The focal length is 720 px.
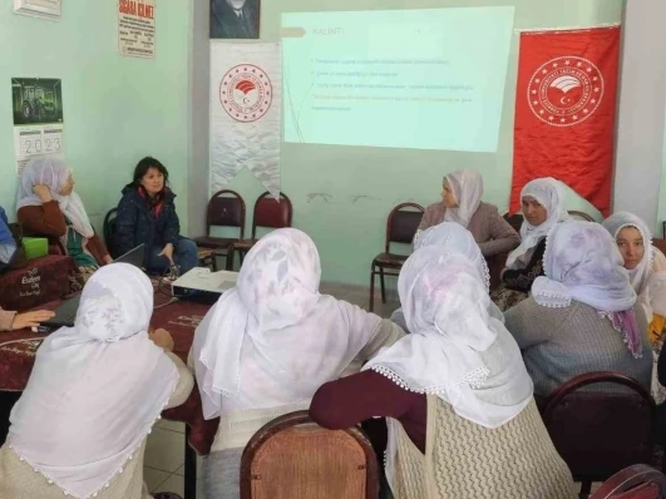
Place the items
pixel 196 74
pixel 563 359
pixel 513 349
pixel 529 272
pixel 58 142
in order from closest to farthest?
pixel 513 349 → pixel 563 359 → pixel 529 272 → pixel 58 142 → pixel 196 74

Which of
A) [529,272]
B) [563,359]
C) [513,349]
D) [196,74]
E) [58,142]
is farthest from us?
[196,74]

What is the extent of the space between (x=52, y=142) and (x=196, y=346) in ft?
8.39

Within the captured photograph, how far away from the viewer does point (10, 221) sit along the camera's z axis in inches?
146

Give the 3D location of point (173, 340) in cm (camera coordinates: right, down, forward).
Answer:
(-49, 28, 222)

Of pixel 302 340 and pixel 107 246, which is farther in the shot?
pixel 107 246

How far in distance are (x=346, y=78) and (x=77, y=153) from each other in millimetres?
1934

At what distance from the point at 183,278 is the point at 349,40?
2.92 m

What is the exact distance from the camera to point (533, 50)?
4660mm

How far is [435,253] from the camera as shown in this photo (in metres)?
1.75

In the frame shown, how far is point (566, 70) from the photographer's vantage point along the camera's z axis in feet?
15.2

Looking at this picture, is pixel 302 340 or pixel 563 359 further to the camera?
pixel 563 359

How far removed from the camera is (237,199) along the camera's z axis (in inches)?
212

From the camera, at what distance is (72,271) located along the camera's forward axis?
3.32 m

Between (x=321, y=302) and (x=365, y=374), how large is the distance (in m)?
0.36

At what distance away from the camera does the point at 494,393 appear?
152 cm

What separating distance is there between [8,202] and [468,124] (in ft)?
9.57

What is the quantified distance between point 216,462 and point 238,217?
12.4 feet

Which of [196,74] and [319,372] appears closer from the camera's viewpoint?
[319,372]

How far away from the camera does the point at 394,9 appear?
16.0 ft

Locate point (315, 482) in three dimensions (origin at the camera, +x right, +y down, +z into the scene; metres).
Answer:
(-0.04, 0.48, 1.49)

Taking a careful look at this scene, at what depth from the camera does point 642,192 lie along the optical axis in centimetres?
448

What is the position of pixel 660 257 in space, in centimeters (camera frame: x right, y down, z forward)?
(144, 4, 325)
